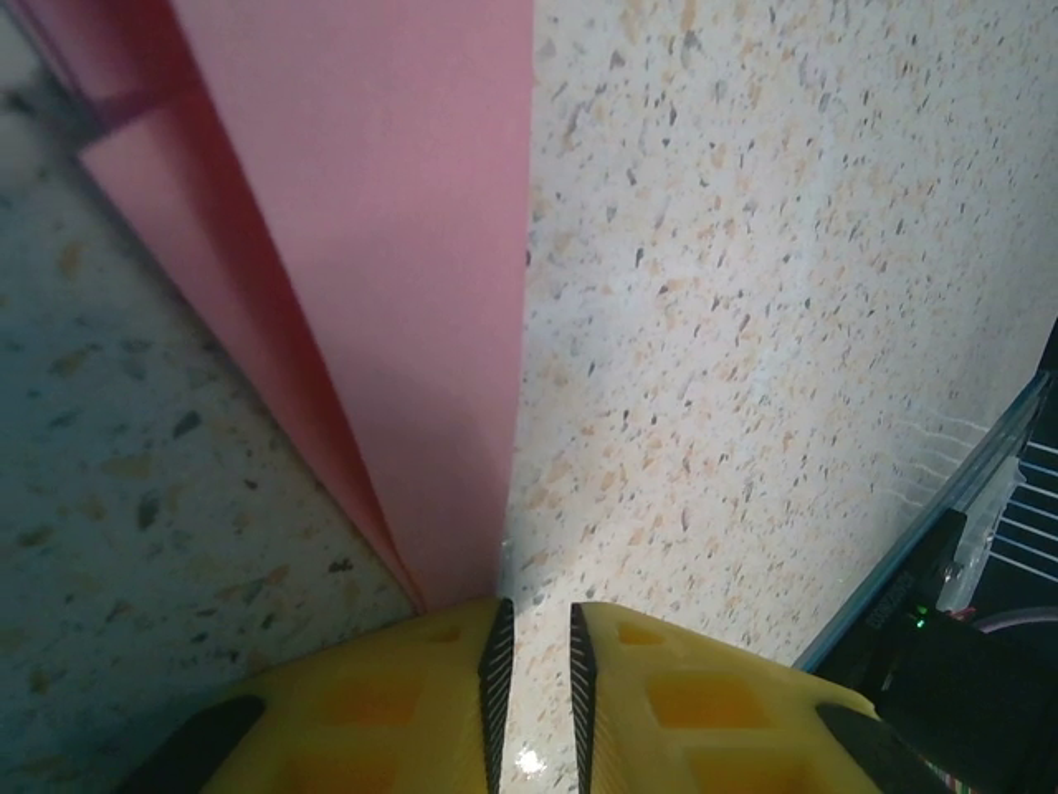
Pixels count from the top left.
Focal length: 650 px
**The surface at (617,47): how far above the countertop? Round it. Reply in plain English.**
Its height is 0 cm.

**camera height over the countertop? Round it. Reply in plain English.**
It's 6 cm up.

